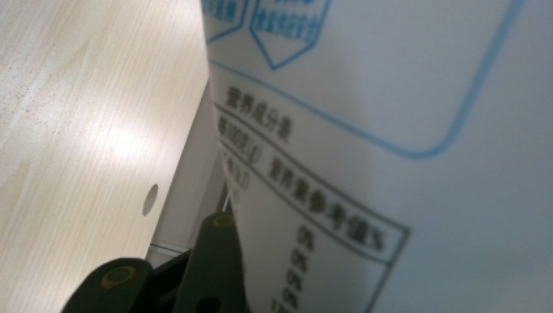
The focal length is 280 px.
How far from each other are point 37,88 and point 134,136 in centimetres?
14.3

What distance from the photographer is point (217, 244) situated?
0.08 meters

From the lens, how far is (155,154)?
37.7cm

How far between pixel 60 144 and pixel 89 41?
73mm

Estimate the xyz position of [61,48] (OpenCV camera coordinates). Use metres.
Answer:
(-0.129, -0.065, 0.169)

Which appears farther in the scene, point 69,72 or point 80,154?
point 80,154

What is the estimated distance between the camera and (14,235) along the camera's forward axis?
0.561 ft

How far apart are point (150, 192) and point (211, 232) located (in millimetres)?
350

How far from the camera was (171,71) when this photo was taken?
35.5 centimetres

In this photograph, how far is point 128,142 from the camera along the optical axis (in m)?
0.29

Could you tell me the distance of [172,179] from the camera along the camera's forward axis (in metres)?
0.49

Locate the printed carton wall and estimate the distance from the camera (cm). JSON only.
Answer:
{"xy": [391, 131], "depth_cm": 4.8}

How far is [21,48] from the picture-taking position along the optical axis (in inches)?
5.66

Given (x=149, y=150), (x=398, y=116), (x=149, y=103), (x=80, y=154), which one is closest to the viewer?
(x=398, y=116)

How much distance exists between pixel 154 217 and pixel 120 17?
31.1cm

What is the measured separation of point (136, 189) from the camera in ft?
1.12

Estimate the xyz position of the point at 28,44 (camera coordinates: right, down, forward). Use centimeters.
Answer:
(-12.9, -5.8, 14.6)

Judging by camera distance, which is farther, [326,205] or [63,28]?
[63,28]
